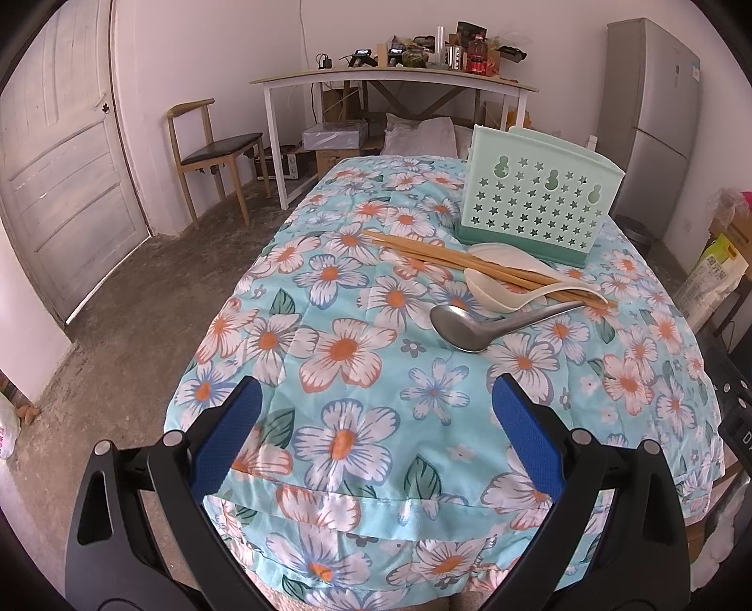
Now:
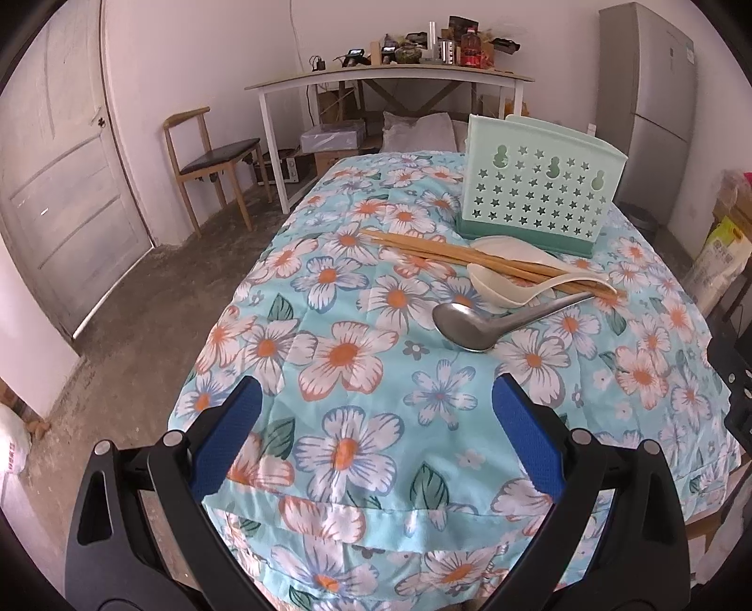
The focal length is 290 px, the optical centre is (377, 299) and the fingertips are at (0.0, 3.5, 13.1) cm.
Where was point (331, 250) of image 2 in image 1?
[333, 248]
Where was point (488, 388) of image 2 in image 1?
[481, 388]
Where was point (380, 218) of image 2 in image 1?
[382, 220]
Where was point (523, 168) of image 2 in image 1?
[523, 179]
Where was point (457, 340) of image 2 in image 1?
[452, 341]
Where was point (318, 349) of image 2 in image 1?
[319, 343]
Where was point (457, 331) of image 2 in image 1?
[452, 332]
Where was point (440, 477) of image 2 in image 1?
[433, 469]
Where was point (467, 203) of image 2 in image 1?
[466, 210]
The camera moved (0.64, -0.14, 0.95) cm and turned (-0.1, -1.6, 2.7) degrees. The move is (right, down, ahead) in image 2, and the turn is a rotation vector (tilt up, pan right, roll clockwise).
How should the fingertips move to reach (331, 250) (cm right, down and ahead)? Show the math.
Same point in image 1: (333, 248)
Lens distortion: small
Corrected for the turn = (333, 248) rotated by (0.1, 1.6, -2.7) degrees = (339, 250)
Parallax in x = 339 − 331 = 8 px, too small to triangulate
Estimated depth ≈ 28.4 cm
Right of the camera = (x − centre x) × depth ÷ focal length = (331 − 377) × 28.4 ÷ 290 = -4.5 cm
Down from the camera = (y − centre y) × depth ÷ focal length = (250 − 299) × 28.4 ÷ 290 = -4.8 cm
Offset = (right, down, depth) − fingertips = (-4.5, -4.8, 28.4) − (0.0, 3.5, 13.1) = (-4.5, -8.3, 15.3) cm
Between the fingers? no
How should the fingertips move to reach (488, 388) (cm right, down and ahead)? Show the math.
Same point in image 1: (481, 388)
Lens distortion: small
Corrected for the turn = (481, 388) rotated by (0.1, 1.6, -2.7) degrees = (494, 383)
Parallax in x = 494 − 488 = 6 px, too small to triangulate
Estimated depth ≈ 17.6 cm
Right of the camera ≈ 7.3 cm
Down from the camera ≈ 6.0 cm
Offset = (right, down, depth) − fingertips = (7.3, 6.0, 17.6) − (0.0, 3.5, 13.1) = (7.3, 2.5, 4.5) cm
Between the fingers? no
